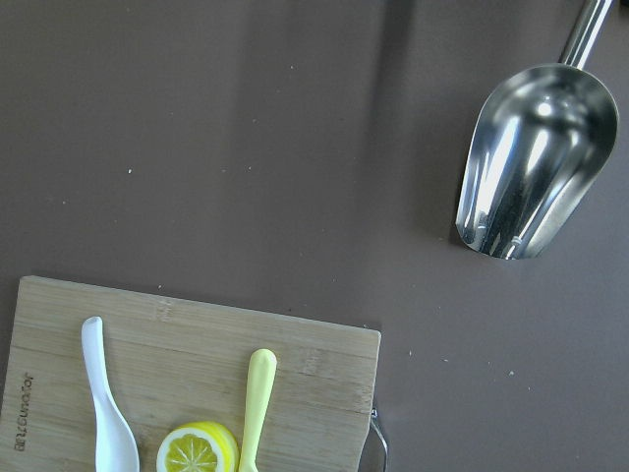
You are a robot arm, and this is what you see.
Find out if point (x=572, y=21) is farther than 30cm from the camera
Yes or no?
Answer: yes
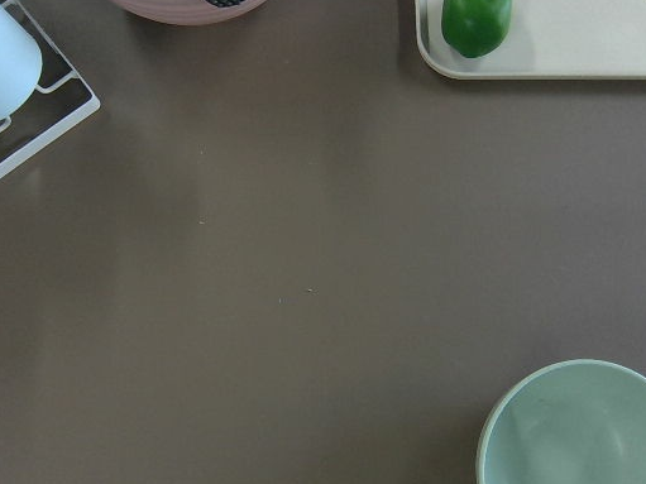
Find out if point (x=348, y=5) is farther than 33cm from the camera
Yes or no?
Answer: yes
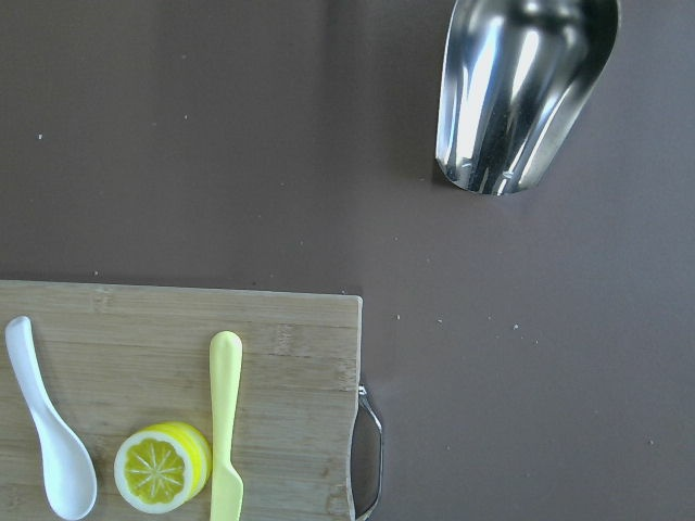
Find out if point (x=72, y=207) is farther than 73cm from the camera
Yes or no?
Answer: no
